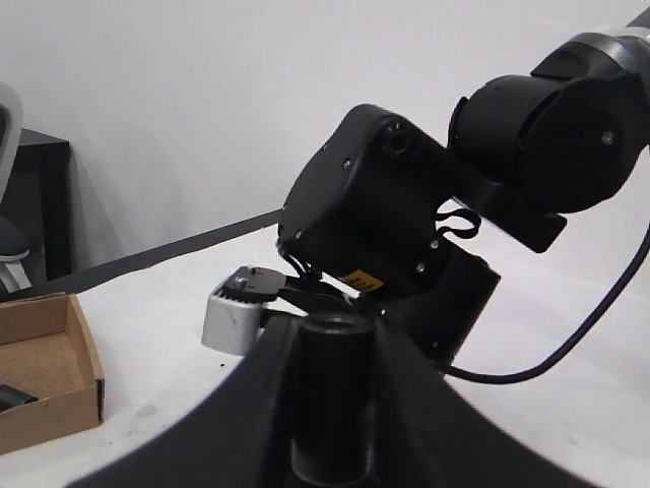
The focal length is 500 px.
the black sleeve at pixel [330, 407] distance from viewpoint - 10.4 cm.
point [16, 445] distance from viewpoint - 35.5 cm.
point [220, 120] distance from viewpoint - 105.1 cm.
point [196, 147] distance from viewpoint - 111.1 cm.
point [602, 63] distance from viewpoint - 24.0 cm.
